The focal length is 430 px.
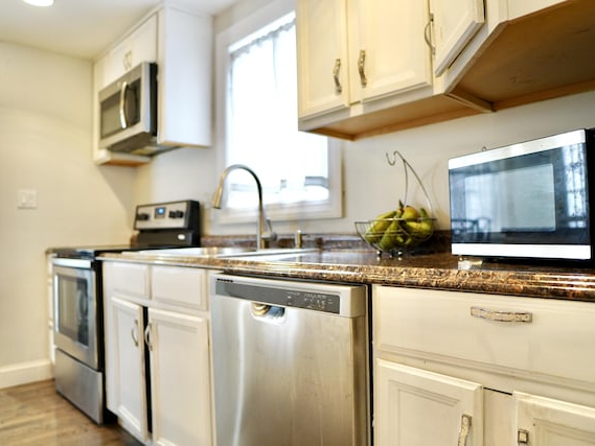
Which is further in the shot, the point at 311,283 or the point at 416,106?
the point at 416,106

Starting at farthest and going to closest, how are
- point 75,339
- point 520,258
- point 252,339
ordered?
point 75,339 → point 252,339 → point 520,258

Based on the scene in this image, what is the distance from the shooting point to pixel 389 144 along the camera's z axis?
1.76 m

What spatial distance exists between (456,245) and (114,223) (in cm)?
297

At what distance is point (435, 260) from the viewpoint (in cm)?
120

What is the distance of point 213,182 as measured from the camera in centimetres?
269

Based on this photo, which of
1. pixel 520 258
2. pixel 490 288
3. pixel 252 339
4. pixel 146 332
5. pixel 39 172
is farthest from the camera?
pixel 39 172

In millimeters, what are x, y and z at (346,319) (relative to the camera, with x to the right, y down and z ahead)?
(117, 228, 1020)

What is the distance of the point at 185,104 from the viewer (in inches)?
98.9

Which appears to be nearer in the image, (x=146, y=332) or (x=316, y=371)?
(x=316, y=371)

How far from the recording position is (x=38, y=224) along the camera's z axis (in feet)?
10.1

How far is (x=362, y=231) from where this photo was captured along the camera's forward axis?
5.96 feet

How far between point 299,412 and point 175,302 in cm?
76

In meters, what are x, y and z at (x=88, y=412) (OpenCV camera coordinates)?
(-1.13, 1.02, 2.35)

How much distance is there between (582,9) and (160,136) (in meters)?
2.12

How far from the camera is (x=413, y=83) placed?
1316 millimetres

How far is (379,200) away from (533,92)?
2.26 feet

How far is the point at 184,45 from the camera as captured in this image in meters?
2.52

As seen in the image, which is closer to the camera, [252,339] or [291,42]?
[252,339]

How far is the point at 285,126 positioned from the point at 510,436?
5.77 feet

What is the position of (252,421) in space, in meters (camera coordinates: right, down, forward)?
(-0.14, 0.60, 1.30)

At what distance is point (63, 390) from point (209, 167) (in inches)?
64.0

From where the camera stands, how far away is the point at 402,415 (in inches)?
37.4
